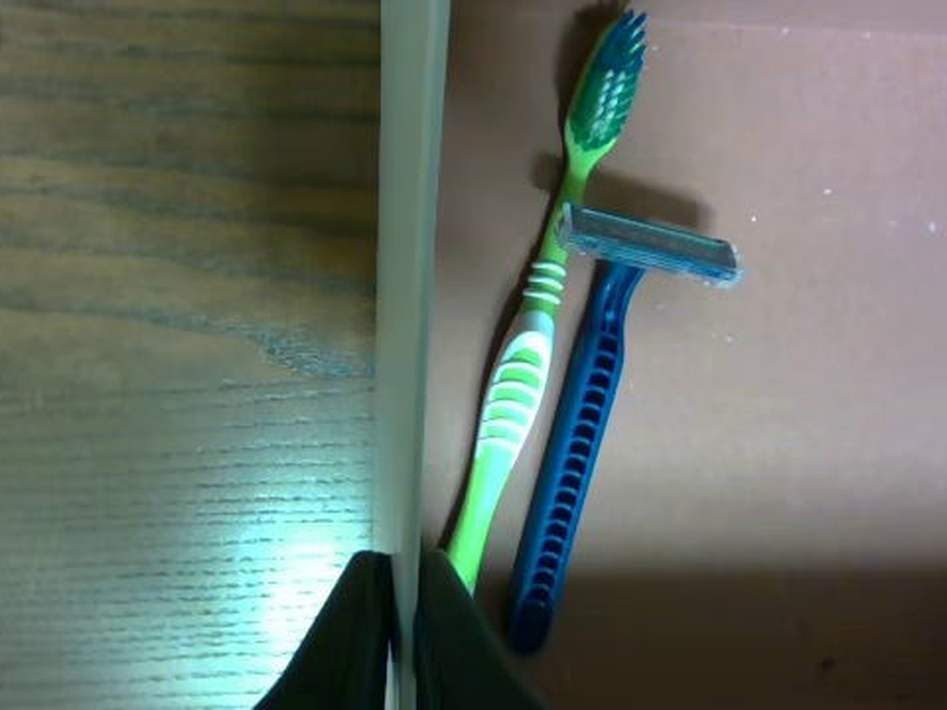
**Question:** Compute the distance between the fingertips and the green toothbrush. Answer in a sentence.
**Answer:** The green toothbrush is located 0.117 metres from the end effector's fingertips.

